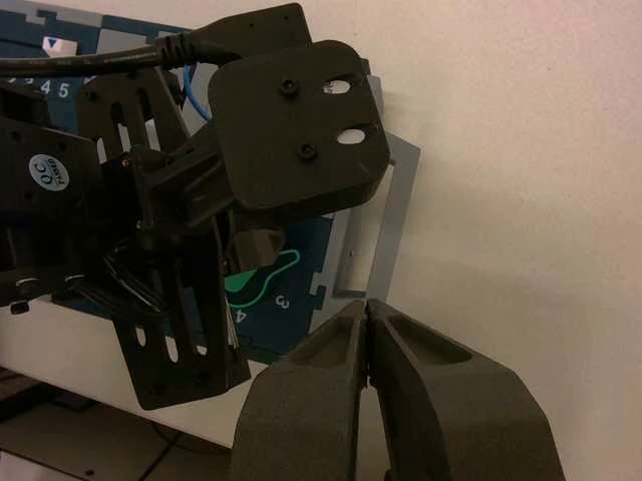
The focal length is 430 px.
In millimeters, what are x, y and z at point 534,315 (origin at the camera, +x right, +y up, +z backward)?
(176, -62, -341)

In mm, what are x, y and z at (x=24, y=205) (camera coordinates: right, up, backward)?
(-75, 9, -112)

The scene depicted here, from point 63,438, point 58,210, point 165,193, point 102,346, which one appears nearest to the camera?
point 58,210

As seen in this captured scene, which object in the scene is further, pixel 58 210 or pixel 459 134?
pixel 459 134

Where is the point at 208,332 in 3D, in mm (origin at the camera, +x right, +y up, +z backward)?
(-44, -37, -172)

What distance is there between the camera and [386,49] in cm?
35.9

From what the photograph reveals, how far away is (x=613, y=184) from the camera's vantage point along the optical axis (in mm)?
325

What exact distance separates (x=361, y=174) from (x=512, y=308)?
278 mm

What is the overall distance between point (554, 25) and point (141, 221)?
0.35 m

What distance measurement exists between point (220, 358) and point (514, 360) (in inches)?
10.69

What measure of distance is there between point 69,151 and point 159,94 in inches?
2.72

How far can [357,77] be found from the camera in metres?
0.13

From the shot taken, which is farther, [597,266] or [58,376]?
[58,376]

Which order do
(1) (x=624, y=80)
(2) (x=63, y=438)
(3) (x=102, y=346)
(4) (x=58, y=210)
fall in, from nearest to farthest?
(4) (x=58, y=210)
(1) (x=624, y=80)
(3) (x=102, y=346)
(2) (x=63, y=438)

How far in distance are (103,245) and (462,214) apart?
28.1 centimetres

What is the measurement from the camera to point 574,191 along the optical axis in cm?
33.1

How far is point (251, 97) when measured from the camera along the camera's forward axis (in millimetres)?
124

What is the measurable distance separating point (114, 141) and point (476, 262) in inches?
10.92

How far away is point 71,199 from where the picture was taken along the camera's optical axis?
126mm

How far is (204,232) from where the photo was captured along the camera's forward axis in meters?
0.17

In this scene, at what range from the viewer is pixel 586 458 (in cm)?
33.6

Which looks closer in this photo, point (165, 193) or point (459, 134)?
point (165, 193)

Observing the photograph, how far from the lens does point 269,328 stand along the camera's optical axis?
0.977 ft
